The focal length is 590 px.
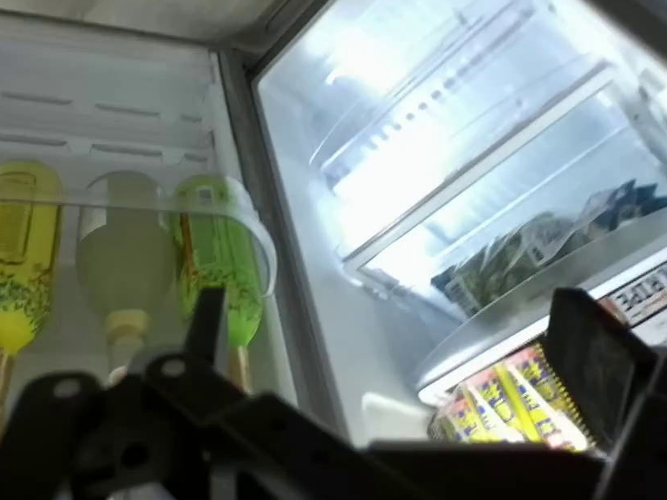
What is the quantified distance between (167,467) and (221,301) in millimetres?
43

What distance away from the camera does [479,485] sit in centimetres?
9.1

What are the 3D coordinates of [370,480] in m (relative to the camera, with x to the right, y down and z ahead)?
(0.005, 0.030, 0.079)

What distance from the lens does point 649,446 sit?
3.66 inches

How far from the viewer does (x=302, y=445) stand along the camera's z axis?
0.088 metres

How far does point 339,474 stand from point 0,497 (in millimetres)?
47

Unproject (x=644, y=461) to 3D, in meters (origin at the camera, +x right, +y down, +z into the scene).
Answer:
(0.044, 0.030, 0.089)

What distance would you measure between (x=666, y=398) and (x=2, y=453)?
0.108 m

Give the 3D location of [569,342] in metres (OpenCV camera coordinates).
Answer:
(0.059, 0.023, 0.157)

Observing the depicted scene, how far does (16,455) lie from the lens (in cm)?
8.7

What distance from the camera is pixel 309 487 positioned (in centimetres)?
8.0

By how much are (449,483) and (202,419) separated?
4.0cm

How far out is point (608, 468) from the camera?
0.279 ft

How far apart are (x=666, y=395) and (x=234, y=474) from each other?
0.075 metres

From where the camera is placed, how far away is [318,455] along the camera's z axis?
86mm

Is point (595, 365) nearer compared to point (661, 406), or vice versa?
point (661, 406)

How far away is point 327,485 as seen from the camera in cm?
8.0

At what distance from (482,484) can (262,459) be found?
33mm

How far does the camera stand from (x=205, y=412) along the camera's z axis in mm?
99
